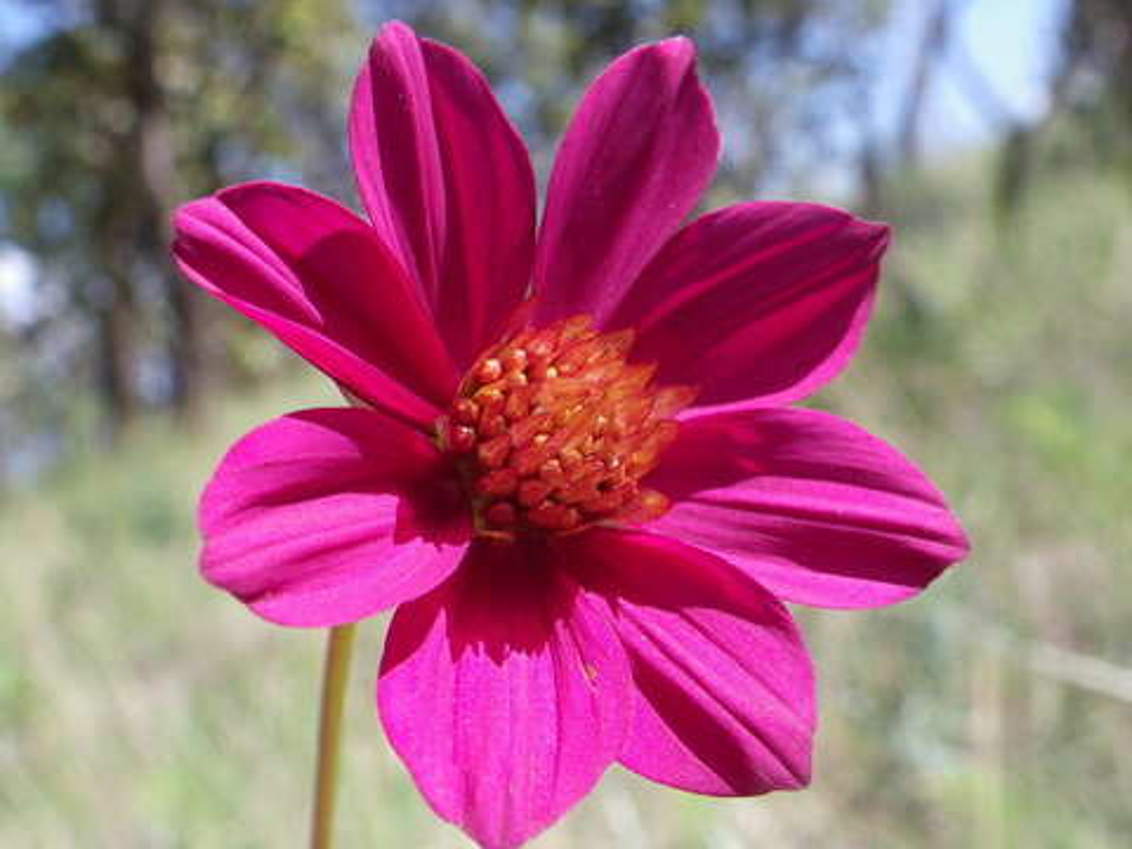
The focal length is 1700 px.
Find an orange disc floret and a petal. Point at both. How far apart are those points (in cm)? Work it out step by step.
Orange disc floret: pixel (560, 430), depth ≈ 14.5 cm
Petal: pixel (444, 182), depth ≈ 14.6 cm
Difference across the image ≈ 2.3 cm
Depth difference = 14.6 − 14.5 = 0.1 cm
Distance = √(difference across the image² + depth difference²) = √(2.3² + 0.1²) = 2.3 cm
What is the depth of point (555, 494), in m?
0.14
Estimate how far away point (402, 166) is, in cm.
14.1
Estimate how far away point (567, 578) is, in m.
0.14
